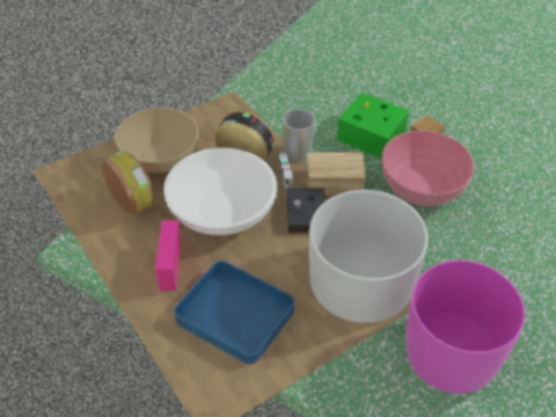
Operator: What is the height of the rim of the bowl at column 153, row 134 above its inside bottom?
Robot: 47 mm.
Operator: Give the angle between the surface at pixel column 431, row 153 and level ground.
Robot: 57°.
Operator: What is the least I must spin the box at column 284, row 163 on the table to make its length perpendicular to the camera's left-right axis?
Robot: 11°.
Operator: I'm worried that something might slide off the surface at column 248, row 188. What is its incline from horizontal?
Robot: 32°.
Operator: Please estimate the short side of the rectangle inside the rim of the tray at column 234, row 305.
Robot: 98 mm.
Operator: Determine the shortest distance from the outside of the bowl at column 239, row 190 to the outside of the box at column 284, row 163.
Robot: 27 mm.
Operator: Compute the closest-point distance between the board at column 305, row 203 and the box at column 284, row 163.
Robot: 15 mm.
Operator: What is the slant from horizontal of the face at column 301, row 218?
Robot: 1°.
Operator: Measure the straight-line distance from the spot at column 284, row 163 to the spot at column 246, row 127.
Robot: 82 mm.
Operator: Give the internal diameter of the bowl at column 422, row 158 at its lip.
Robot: 129 mm.
